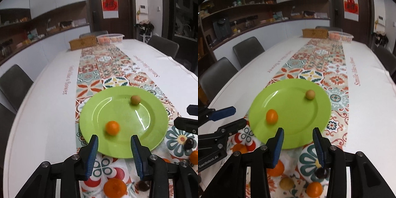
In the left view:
(1) How wide is the small tan fruit located at 135,99, for grasping purposes?
Solution: It's about 29 millimetres across.
(2) How much distance lies between the small tan fruit located at 135,99 and the green plate located at 126,147, point to point?
Solution: approx 133 millimetres
(3) please estimate depth for the counter located at 44,104
Solution: Looks like 332 millimetres.
